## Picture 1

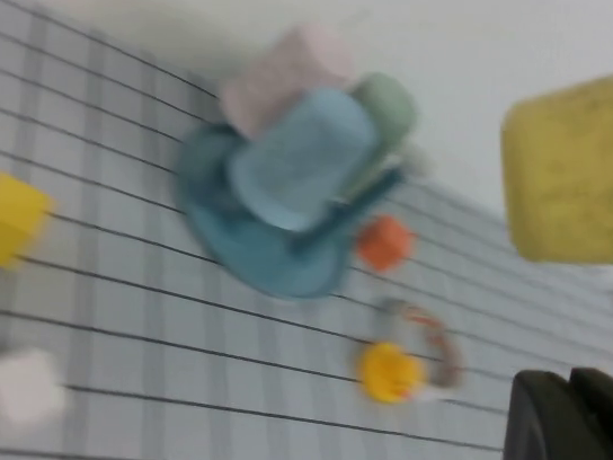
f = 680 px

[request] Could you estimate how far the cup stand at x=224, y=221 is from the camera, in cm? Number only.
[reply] 51.4
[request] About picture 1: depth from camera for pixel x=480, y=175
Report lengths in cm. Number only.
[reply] 80.3
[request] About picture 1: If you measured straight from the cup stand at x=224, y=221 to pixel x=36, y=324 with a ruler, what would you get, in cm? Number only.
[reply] 15.7
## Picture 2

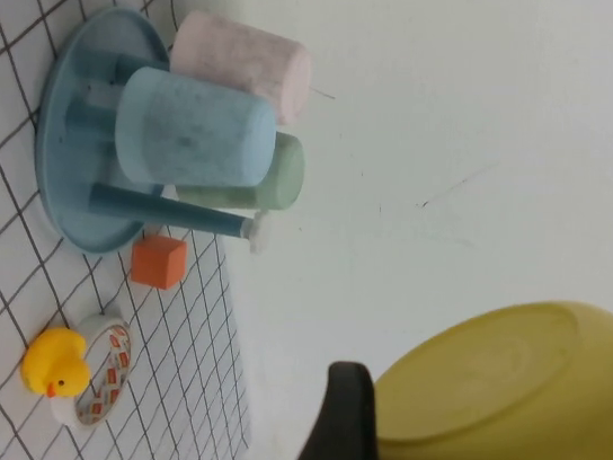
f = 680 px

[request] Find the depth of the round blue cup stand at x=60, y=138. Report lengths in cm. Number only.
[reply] 43.5
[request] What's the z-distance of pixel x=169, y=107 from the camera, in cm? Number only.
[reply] 40.0
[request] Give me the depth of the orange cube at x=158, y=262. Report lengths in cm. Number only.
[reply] 55.8
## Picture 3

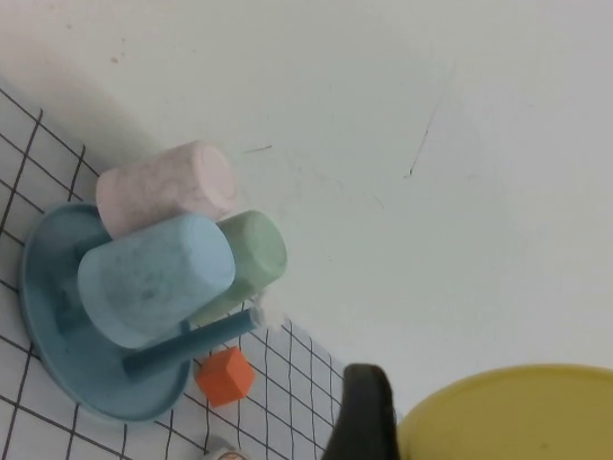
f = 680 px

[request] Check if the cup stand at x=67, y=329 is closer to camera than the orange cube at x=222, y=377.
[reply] yes
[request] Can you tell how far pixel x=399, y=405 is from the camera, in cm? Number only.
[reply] 91.3
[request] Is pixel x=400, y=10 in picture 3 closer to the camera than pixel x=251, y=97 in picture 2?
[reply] no
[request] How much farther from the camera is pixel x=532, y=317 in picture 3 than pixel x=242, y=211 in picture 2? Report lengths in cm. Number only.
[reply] 26.3
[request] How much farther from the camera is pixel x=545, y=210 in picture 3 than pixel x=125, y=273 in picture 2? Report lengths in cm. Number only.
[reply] 13.9
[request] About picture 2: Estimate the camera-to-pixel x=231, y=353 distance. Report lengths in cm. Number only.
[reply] 85.7
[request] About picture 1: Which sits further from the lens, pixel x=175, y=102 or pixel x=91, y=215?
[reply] pixel x=175, y=102
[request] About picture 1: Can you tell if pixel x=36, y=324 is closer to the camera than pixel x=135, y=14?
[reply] yes
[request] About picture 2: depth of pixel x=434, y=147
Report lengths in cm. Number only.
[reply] 62.8
